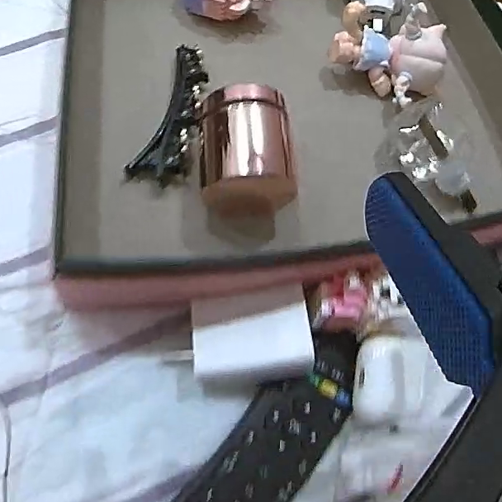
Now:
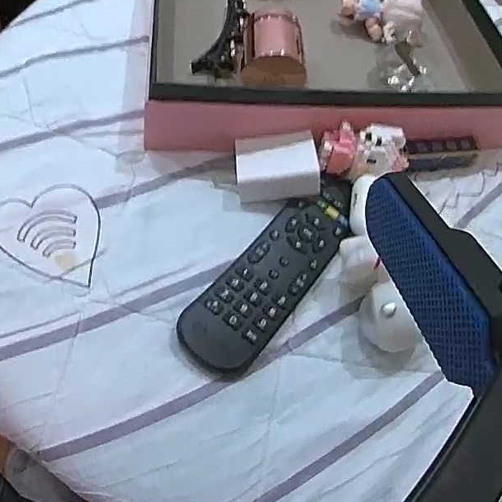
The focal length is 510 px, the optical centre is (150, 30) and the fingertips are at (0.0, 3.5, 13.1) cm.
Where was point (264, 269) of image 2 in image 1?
[234, 485]
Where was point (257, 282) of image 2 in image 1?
out of view
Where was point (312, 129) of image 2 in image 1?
[303, 281]
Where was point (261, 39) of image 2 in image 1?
[229, 144]
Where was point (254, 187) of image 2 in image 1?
[218, 376]
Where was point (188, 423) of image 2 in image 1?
out of view
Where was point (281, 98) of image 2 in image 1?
[253, 261]
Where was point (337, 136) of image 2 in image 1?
[339, 290]
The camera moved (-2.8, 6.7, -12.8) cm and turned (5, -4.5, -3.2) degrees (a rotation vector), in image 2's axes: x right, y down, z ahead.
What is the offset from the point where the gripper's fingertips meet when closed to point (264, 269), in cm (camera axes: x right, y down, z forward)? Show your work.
Match in image 1: (234, 485)
Lens distortion: too large to triangulate
Depth by eye ≈ 25.0 cm
Right of the camera ≈ 6.2 cm
Down from the camera ≈ 13.0 cm
Offset = (right, down, depth) - fingertips = (6.2, 13.0, 25.0) - (0.0, 3.5, 13.1) = (6.2, 9.5, 11.9) cm
Between the fingers? no
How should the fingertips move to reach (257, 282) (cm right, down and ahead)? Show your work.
Match in image 1: out of view, so can't triangulate
Depth by eye ≈ 24.2 cm
Right of the camera ≈ 5.6 cm
Down from the camera ≈ 13.4 cm
Offset = (right, down, depth) - fingertips = (5.6, 13.4, 24.2) - (0.0, 3.5, 13.1) = (5.6, 9.9, 11.1) cm
Between the fingers? no
